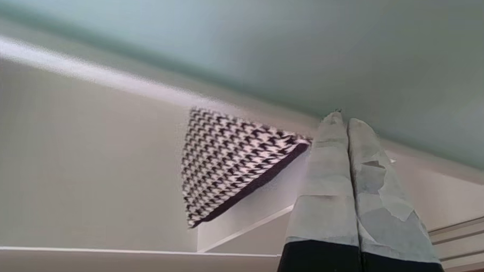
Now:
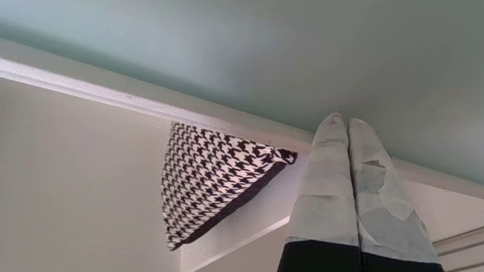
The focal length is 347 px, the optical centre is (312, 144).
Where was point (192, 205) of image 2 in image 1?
[213, 184]
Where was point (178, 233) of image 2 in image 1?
[198, 211]
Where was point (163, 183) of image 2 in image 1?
[184, 162]
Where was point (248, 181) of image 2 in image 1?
[270, 162]
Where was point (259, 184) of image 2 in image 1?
[280, 165]
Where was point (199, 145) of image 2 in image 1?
[221, 126]
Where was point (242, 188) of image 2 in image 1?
[263, 169]
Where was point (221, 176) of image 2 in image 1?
[243, 157]
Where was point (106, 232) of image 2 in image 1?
[128, 209]
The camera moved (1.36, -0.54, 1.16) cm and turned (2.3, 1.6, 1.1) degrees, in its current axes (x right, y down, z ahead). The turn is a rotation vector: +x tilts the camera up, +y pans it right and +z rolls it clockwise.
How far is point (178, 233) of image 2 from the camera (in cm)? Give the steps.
Same point in image 1: (198, 211)
Lens distortion: small
Without the rotation = (198, 211) rotated by (-2.3, -1.6, -1.1) degrees = (188, 229)
Parallax in x = 188 - 178 = 10 px
Pixels from centre = 188 - 312 = -124 px
Depth = (focal length * move right - pixels from centre * move ahead) / parallax = (347 * 1.36 - (-124) * 1.16) / 10 = (471.92 - (-143.84)) / 10 = 615.76 / 10 = 61.6 cm
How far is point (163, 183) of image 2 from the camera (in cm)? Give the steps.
Same point in image 1: (184, 162)
Lens distortion: small
Without the rotation = (184, 162) rotated by (-2.3, -1.6, -1.1) degrees = (173, 179)
Parallax in x = 173 - 163 = 10 px
Pixels from centre = 173 - 312 = -139 px
Depth = (focal length * move right - pixels from centre * move ahead) / parallax = (347 * 1.36 - (-139) * 1.16) / 10 = (471.92 - (-161.24)) / 10 = 633.16 / 10 = 63.3 cm
